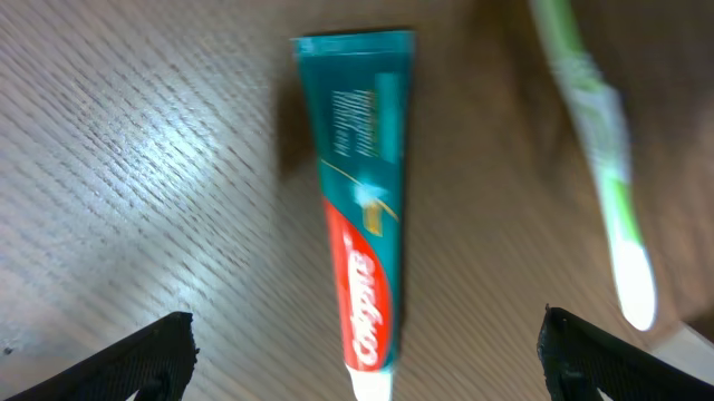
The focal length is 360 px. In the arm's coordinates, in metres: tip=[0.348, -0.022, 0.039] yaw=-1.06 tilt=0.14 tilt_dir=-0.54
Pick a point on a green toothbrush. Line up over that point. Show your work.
Green toothbrush: pixel (597, 156)
Going straight down, the gripper lands at: (344, 259)
Gap right in the picture: about 0.097 m
Gap up in the picture: about 0.033 m
Picture right, in the arm's axes = (cos(yaw), sin(yaw)) = (cos(-1.06), sin(-1.06)) = (0.489, -0.872)
Picture up, in the arm's axes = (-sin(yaw), cos(yaw)) = (0.872, 0.489)
Move = gap right * picture right + gap up * picture up = 0.097 * (0.489, -0.872) + 0.033 * (0.872, 0.489) = (0.076, -0.068) m
New position = tip + move = (0.348, -0.022) + (0.076, -0.068) = (0.424, -0.090) m
Length of the move = sqrt(0.076^2 + (-0.068)^2) = 0.102 m
Lined up already (within 0.02 m)? 0.102 >= 0.02, so no
